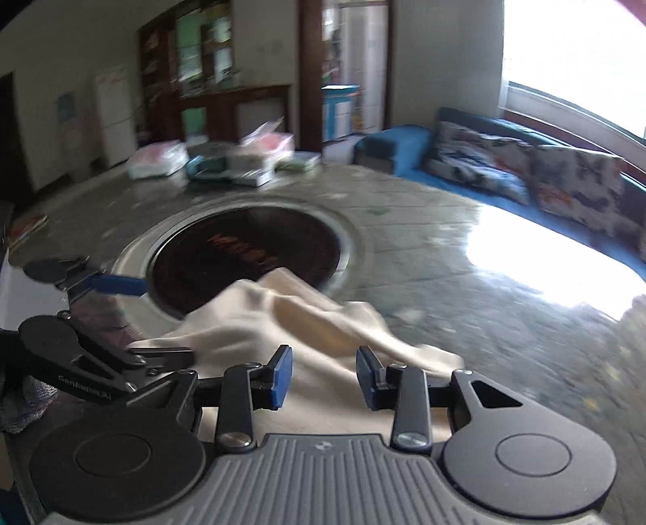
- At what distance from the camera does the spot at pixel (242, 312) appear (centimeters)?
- Approx. 23.3 cm.
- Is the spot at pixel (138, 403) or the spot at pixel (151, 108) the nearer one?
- The spot at pixel (138, 403).
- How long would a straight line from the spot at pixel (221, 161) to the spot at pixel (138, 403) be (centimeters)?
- Approx. 57.7 cm.
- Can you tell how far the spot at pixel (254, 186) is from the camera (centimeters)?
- Approx. 49.2 cm.
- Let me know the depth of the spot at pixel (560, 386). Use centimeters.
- Approx. 18.6 cm.
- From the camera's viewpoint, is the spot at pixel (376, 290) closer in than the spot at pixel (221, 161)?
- Yes.
